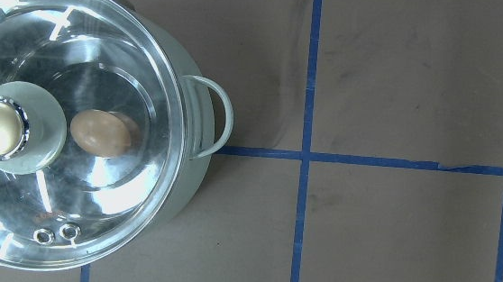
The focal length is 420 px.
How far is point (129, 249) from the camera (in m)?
0.484
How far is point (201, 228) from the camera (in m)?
0.484
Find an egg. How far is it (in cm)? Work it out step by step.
Pixel: (96, 130)
Edges: (101, 111), (101, 156)
Span in the image = 156 - 111 = 45 px
True span ≈ 4.4 cm
Distance from the camera = focal length × true span / span in the image = 420 × 4.4 / 45 = 41.1 cm
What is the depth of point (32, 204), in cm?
38.5
